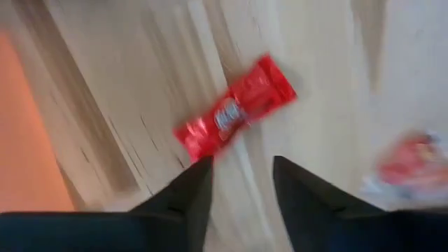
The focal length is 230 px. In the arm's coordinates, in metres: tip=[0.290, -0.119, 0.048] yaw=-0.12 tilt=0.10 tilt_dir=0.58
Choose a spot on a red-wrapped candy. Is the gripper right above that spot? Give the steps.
Red-wrapped candy: pixel (234, 115)
Going straight down, the gripper lands at: (234, 133)
Error right in the picture ≈ 0.000 m
Error up in the picture ≈ 0.013 m
Picture right, in the arm's axes = (cos(yaw), sin(yaw)) = (cos(-0.12), sin(-0.12)) = (0.993, -0.120)
Picture up, in the arm's axes = (-sin(yaw), cos(yaw)) = (0.120, 0.993)
Move = error right × picture right + error up × picture up = 0.000 × (0.993, -0.120) + 0.013 × (0.120, 0.993) = (0.002, 0.013) m
Goal = tip + move = (0.290, -0.119) + (0.002, 0.013) = (0.292, -0.106) m
Length of the move = √(0.002² + 0.013²) = 0.013 m
Lined up (within 0.02 m)? 0.013 < 0.02, so yes
